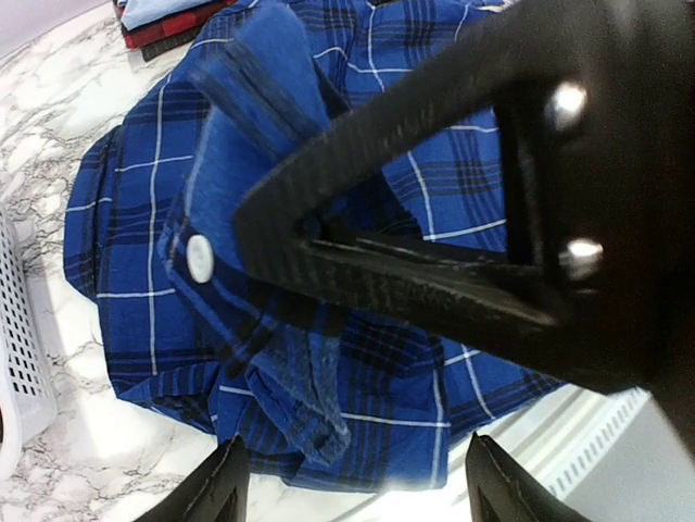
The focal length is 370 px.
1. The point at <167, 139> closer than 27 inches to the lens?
Yes.
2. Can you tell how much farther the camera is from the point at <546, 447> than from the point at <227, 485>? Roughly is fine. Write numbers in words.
Eight inches.
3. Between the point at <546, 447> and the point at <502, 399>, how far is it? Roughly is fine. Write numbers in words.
Three inches.
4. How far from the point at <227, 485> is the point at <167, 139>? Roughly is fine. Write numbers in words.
Twelve inches.
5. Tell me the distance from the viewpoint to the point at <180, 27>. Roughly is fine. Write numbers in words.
Thirteen inches.
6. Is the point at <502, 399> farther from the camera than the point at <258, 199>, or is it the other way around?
The point at <502, 399>.
